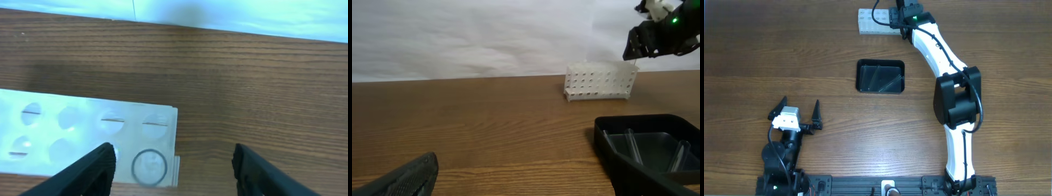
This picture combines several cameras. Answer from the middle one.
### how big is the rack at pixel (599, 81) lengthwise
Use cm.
Looks like 19.1 centimeters.

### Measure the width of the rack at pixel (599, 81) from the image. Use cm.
Close to 10.1 centimeters.

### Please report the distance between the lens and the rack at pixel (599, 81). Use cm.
Its depth is about 47.2 centimeters.

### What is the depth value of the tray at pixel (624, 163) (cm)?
Approximately 8.4 centimeters.

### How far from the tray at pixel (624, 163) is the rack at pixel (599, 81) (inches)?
I get 16.8 inches.

